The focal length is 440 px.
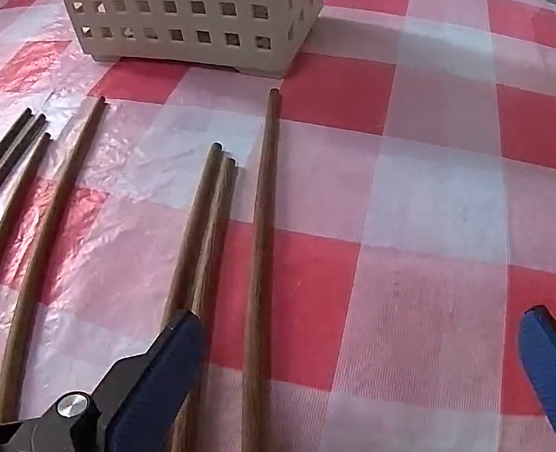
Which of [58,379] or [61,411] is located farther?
[58,379]

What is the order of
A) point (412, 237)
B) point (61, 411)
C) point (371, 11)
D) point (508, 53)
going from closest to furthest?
point (61, 411) < point (412, 237) < point (508, 53) < point (371, 11)

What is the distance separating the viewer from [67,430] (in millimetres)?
70

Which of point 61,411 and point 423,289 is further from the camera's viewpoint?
point 423,289

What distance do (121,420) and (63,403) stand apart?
0.045 feet

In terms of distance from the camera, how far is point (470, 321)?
0.14m

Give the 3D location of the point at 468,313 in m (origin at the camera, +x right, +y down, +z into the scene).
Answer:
(0.066, 0.032, 0.142)

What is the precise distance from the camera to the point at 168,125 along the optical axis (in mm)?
210

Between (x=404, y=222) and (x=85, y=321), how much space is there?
13.0 cm

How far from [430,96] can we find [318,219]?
9.4 cm

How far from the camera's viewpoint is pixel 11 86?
0.828ft

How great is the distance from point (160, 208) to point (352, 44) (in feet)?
0.47

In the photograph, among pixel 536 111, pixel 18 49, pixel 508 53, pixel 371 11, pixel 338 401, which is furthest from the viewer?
pixel 18 49

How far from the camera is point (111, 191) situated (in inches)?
7.47

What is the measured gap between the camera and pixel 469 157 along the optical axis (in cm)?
18.1

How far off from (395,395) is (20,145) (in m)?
0.22

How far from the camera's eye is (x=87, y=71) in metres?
0.25

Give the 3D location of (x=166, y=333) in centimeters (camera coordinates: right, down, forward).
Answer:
(-2.8, 2.6, 10.3)

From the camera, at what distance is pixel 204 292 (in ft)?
0.51

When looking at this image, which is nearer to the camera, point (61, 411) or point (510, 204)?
point (61, 411)

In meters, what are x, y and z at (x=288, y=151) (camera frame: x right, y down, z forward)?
(0.004, -0.033, 0.192)

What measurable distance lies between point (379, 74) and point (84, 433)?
20.8cm

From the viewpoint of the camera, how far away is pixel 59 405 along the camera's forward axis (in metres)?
0.08
